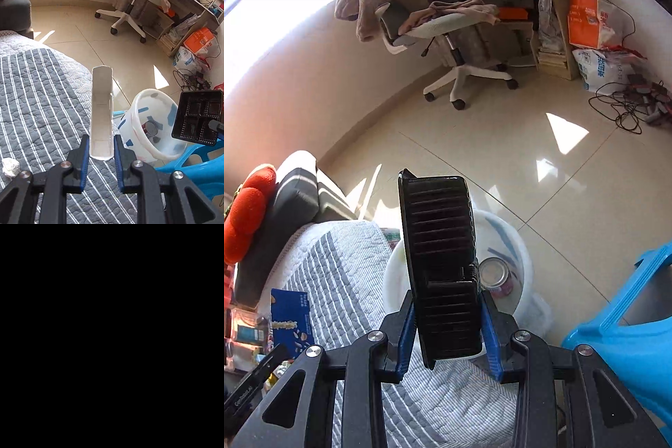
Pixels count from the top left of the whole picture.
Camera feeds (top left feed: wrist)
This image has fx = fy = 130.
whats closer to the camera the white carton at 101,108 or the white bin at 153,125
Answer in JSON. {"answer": "white carton"}
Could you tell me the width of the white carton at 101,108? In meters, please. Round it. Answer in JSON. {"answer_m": 0.02}
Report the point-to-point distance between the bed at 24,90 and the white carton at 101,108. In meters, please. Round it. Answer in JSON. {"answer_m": 0.21}
